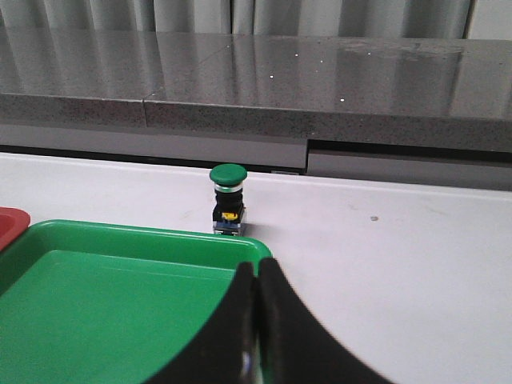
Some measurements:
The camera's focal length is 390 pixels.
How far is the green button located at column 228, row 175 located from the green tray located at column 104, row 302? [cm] 15.9 centimetres.
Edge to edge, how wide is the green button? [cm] 3.7 centimetres.
